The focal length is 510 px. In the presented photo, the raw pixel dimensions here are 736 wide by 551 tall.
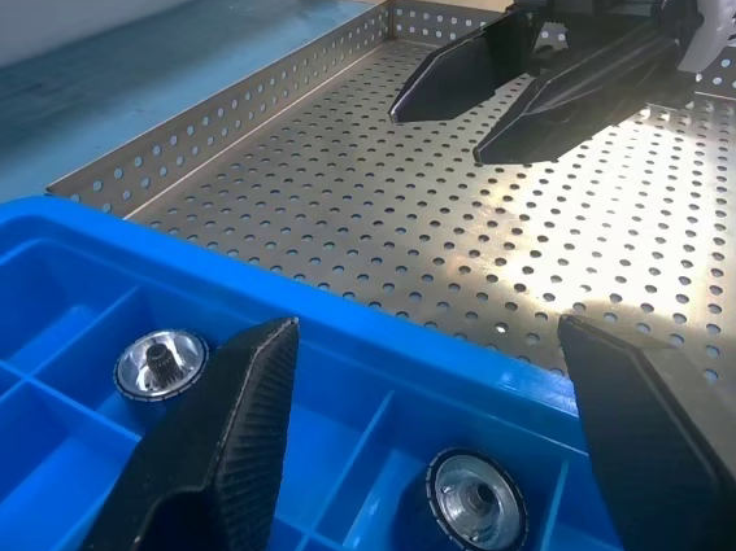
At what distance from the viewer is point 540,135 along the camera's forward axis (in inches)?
6.63

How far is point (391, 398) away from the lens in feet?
0.537

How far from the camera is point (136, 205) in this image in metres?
0.318

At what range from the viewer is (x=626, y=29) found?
0.184 meters

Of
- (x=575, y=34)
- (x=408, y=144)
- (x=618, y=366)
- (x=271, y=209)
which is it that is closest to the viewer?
(x=618, y=366)

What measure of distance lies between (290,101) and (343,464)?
0.328 m

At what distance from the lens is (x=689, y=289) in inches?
10.02

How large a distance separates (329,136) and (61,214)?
0.705ft

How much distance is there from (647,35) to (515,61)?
0.060 meters

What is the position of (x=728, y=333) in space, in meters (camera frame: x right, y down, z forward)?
(0.168, 0.027, 0.232)

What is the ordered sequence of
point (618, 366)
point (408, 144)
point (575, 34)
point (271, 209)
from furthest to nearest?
point (408, 144)
point (271, 209)
point (575, 34)
point (618, 366)

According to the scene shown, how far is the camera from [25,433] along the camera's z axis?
0.173m

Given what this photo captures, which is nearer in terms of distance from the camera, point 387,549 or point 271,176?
point 387,549

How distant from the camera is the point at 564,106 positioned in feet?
0.540

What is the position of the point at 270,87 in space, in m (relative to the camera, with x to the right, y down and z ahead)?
(-0.075, -0.145, 0.398)

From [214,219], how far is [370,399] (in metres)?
0.180

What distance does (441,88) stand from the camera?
21.5 cm

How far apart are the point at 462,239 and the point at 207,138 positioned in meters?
0.193

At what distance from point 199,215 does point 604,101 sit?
23.2 cm

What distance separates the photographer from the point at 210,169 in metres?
0.353

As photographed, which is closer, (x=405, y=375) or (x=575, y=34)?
(x=405, y=375)

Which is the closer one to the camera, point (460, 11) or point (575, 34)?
point (575, 34)

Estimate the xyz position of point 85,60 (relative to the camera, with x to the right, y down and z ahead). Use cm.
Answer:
(-27.7, -21.1, 50.1)
